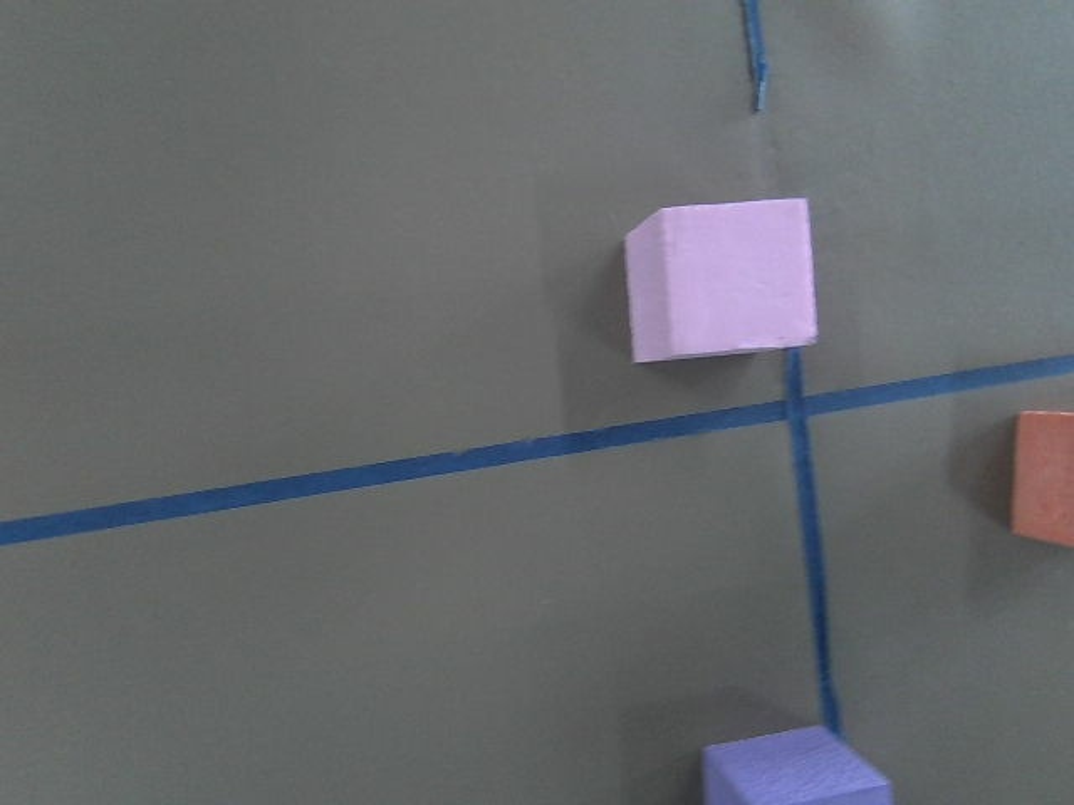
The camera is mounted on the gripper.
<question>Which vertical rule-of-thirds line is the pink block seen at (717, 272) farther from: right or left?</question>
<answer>left</answer>
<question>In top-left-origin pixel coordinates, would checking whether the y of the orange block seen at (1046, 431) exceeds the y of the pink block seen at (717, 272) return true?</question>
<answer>yes</answer>
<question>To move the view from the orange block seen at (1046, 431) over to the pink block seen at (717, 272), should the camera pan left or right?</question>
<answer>left</answer>
